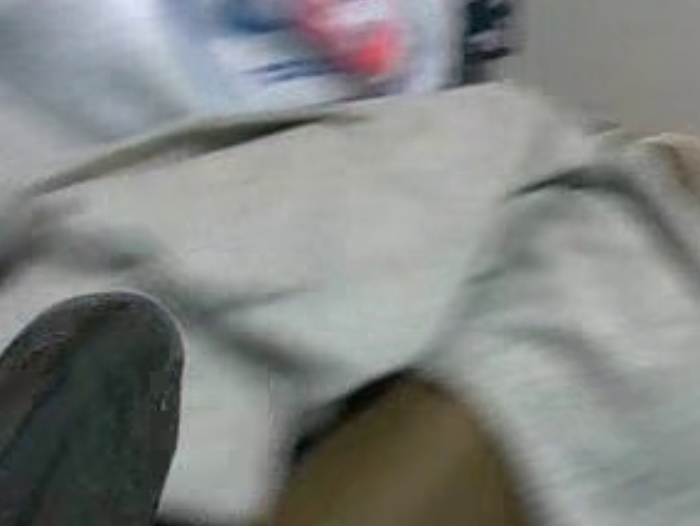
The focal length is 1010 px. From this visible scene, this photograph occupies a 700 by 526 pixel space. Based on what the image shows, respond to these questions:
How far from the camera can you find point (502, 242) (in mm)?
343

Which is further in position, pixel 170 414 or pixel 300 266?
pixel 300 266

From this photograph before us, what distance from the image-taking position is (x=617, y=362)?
0.321 meters

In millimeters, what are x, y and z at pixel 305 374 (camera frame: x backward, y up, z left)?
(-251, -28, 11)

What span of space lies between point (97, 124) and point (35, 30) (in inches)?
1.30

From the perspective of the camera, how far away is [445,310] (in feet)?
1.015

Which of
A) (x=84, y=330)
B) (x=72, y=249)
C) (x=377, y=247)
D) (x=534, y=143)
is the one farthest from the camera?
(x=534, y=143)

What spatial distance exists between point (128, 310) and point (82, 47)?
0.248 m

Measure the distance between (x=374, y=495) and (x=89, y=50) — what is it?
0.555 feet

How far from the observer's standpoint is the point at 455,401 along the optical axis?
0.293 metres

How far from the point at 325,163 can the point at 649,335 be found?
0.125 m

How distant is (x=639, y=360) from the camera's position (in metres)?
0.326

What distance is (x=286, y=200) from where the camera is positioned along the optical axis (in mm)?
296

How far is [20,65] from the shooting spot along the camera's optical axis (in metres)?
0.314

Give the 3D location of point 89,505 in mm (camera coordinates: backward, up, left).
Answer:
(-78, -19, 20)

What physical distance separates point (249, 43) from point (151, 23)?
0.041 metres

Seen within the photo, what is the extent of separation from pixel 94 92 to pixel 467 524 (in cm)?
17.7

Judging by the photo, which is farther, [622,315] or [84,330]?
[622,315]

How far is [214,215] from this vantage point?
0.273 m

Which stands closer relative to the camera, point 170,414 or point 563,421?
point 170,414

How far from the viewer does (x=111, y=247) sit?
0.233 m

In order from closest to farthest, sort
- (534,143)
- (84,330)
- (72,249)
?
(84,330), (72,249), (534,143)

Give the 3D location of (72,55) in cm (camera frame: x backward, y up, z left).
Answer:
(-32.1, 6.5, 8.6)
